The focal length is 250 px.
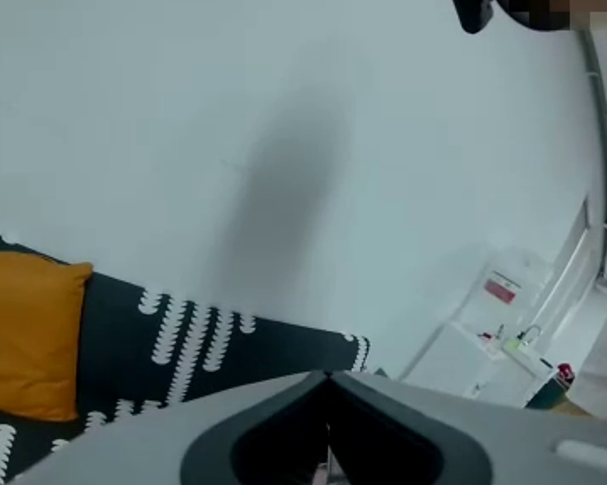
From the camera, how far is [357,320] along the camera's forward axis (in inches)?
35.62

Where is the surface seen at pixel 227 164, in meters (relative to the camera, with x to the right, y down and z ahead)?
(-0.177, -0.179, 0.571)

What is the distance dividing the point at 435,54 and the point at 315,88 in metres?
0.431

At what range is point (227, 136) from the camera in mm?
549

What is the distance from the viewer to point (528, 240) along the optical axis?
1235mm

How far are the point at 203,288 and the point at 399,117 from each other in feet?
2.388

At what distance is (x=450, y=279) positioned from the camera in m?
1.037

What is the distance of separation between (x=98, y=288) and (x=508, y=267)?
5.154ft

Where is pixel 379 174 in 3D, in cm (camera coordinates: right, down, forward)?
(22.1, -20.1, 71.5)

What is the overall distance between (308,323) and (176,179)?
582 millimetres

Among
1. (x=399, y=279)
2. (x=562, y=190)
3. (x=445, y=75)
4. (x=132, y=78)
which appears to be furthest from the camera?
(x=562, y=190)

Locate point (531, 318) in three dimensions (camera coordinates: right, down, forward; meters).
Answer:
(2.457, 0.822, 2.076)

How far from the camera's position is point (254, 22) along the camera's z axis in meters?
0.472

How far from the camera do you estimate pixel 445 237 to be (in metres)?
0.919

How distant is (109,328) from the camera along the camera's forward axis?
521mm

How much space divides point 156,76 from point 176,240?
37.0 cm

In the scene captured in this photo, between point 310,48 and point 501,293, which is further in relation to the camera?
point 501,293

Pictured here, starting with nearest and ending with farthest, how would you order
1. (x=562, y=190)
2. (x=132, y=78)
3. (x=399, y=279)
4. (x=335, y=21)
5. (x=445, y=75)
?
(x=132, y=78)
(x=335, y=21)
(x=445, y=75)
(x=399, y=279)
(x=562, y=190)

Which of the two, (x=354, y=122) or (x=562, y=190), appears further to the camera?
(x=562, y=190)

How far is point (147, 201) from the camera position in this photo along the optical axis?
0.541 m

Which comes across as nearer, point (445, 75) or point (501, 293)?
point (445, 75)

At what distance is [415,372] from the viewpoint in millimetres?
1182

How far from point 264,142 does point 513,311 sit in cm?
121.6
